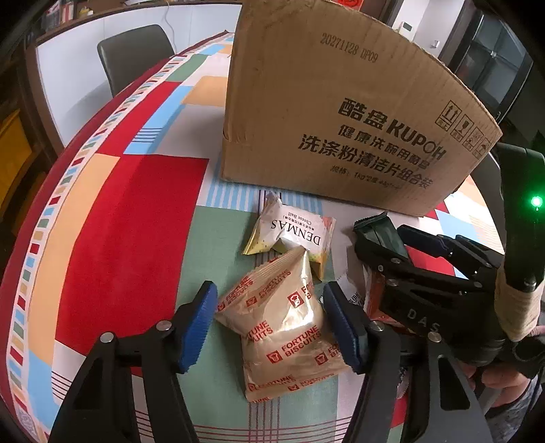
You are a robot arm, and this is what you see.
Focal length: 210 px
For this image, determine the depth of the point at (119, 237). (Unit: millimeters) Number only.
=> 129
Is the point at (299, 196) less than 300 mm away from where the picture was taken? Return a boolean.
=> true
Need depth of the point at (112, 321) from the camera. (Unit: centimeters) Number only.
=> 10.0
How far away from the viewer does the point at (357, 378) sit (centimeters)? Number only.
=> 11.4
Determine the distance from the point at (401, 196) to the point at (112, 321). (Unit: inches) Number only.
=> 10.2
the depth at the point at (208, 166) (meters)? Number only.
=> 0.180
